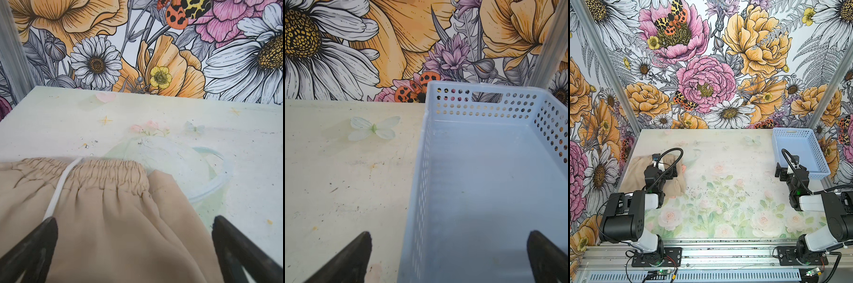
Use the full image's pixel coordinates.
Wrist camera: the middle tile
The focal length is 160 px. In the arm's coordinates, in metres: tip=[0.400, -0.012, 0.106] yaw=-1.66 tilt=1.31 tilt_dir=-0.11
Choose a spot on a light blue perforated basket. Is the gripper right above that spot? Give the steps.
Light blue perforated basket: pixel (485, 103)
Where the gripper would land: (441, 282)
Offset right in the picture: about 0.086 m
Offset up in the picture: about 0.288 m
Picture right, in the arm's axes = (cos(yaw), sin(yaw)) = (cos(-1.66), sin(-1.66)) = (-0.089, -0.996)
Picture up, in the arm's axes = (-sin(yaw), cos(yaw)) = (0.996, -0.089)
Move = offset right * picture right + offset up * picture up = 0.086 * (-0.089, -0.996) + 0.288 * (0.996, -0.089) = (0.279, -0.111) m
Target = tip + move = (0.400, -0.012) + (0.279, -0.111) = (0.679, -0.123) m
Length of the move = sqrt(0.279^2 + (-0.111)^2) = 0.300 m
Lined up (within 0.02 m)? 0.300 >= 0.02, so no
